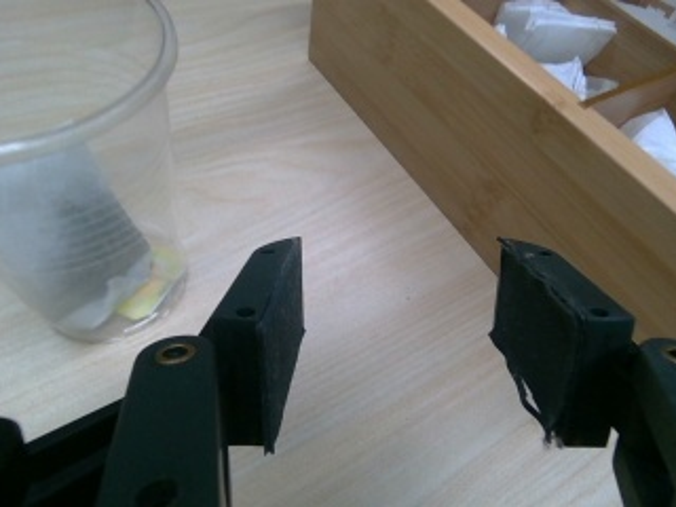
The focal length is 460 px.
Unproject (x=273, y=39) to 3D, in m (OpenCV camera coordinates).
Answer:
(-0.037, -0.126, 0.271)

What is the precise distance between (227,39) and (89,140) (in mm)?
207

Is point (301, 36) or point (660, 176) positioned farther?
point (301, 36)

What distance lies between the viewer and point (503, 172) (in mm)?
165

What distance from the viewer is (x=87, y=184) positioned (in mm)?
96

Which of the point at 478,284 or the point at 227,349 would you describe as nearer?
the point at 227,349

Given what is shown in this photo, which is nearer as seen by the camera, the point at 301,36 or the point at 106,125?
the point at 106,125

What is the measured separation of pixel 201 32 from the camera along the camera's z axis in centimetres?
26.6

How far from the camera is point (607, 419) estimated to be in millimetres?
73

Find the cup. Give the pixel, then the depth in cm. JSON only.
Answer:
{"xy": [45, 178], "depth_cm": 8.9}

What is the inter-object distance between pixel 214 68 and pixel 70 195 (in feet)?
0.58

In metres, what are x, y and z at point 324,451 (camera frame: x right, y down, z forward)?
(-0.004, 0.062, 0.145)

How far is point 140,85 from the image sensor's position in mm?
90

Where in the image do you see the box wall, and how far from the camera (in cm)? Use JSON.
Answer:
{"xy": [552, 178], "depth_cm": 14.8}

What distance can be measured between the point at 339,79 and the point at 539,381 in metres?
0.20

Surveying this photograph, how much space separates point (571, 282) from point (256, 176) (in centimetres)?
15.4

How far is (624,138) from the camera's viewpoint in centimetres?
13.2

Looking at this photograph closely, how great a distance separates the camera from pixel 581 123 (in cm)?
13.4

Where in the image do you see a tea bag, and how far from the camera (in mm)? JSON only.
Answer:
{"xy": [51, 235], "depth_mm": 103}

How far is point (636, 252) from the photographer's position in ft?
0.43
